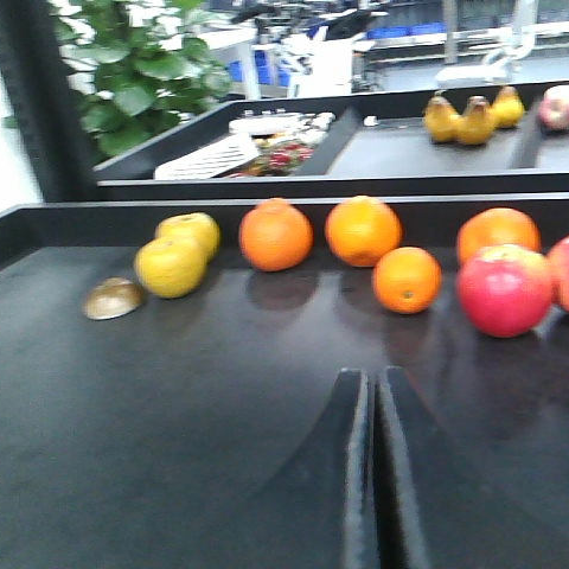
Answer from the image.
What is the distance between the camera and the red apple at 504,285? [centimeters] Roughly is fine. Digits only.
57
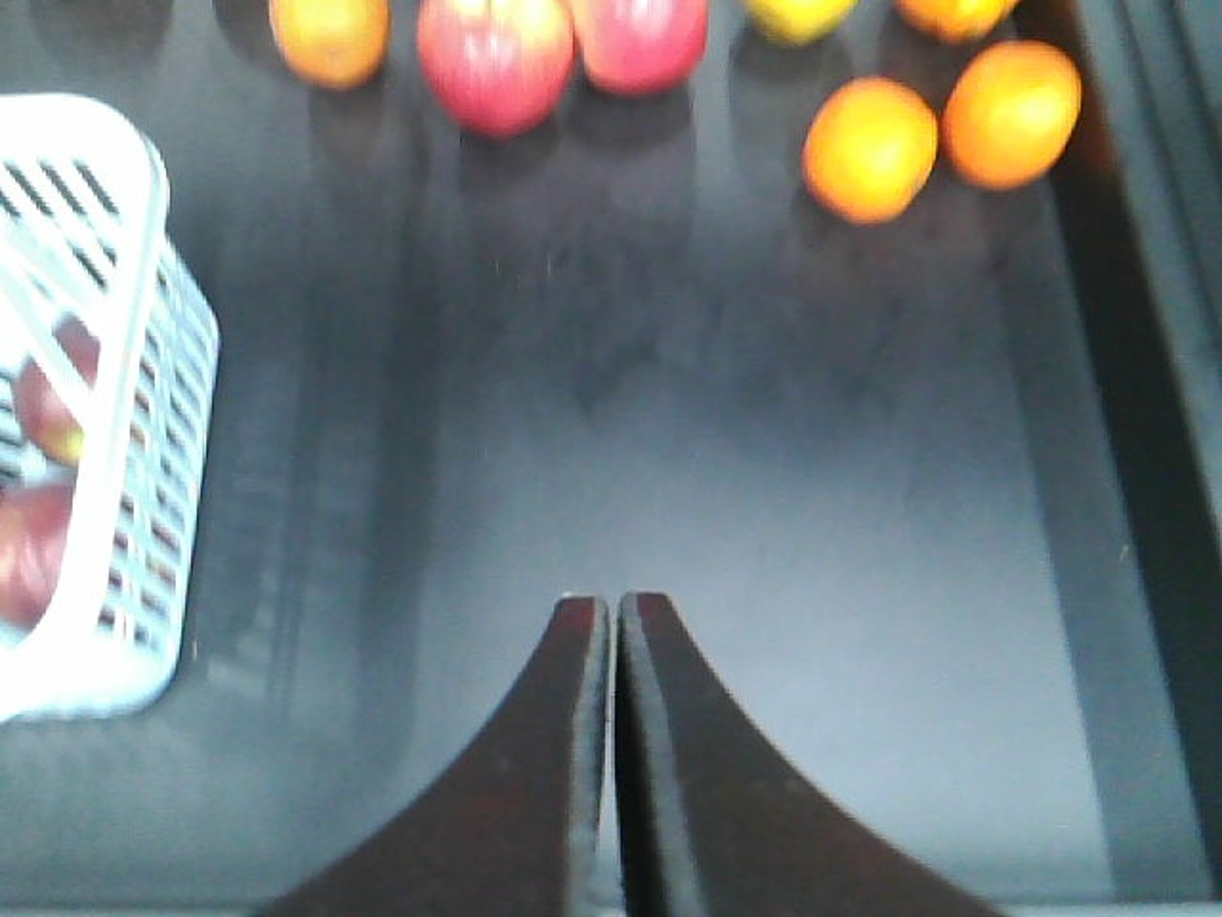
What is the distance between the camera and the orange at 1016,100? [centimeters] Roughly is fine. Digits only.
54
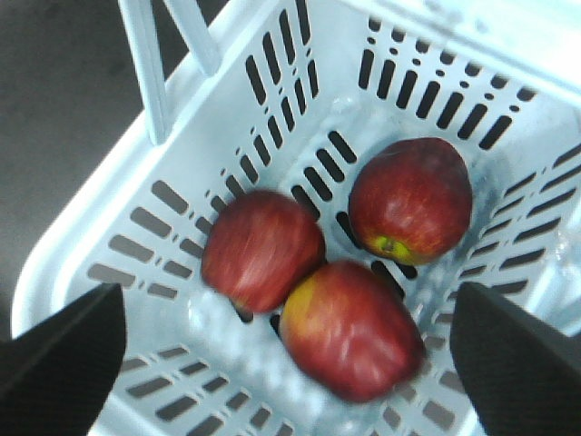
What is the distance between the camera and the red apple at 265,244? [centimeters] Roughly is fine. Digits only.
27
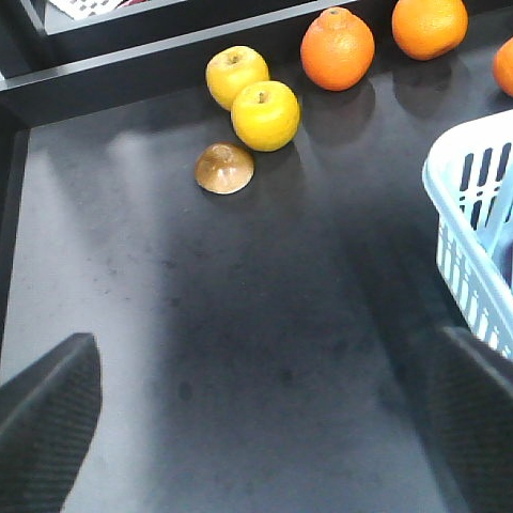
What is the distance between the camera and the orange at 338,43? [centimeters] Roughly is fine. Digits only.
64
